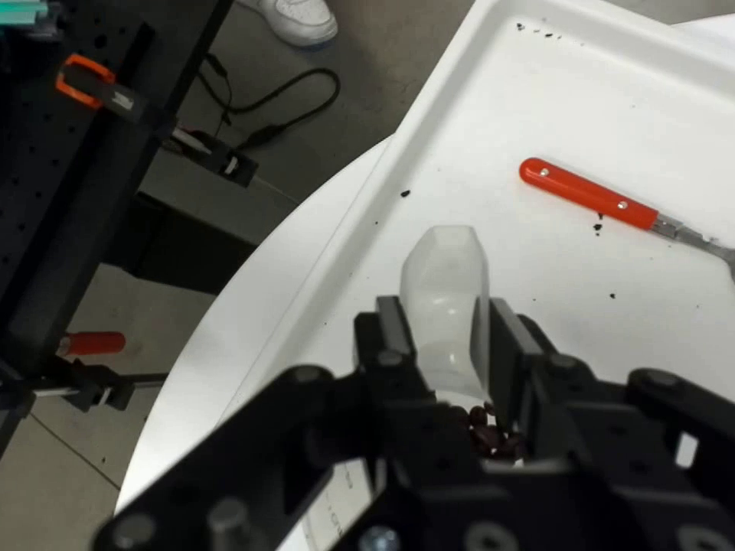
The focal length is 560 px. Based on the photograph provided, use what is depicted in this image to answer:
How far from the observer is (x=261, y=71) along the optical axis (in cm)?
130.5

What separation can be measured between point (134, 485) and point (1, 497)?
1.20 m

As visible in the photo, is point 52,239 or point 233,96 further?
point 233,96

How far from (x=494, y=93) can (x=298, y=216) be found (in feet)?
0.54

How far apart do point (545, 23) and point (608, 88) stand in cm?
6.2

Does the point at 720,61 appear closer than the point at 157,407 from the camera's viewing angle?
Yes

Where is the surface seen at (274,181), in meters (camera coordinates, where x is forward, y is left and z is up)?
(1.251, 0.210, 0.211)

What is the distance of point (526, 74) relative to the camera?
1.280ft

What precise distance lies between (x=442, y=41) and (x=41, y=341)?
3.501 feet

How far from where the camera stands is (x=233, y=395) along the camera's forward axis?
1.373 feet

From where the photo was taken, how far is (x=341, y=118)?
1.23 metres

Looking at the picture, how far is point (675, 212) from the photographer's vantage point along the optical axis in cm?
35.8

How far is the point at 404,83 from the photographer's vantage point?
47.78 inches

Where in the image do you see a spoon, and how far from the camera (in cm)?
[589, 195], 36.1 cm

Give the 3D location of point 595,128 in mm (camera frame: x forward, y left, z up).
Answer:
(375, -147, 95)

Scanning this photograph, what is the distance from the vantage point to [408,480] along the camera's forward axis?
87mm

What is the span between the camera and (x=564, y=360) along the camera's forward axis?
0.434 feet
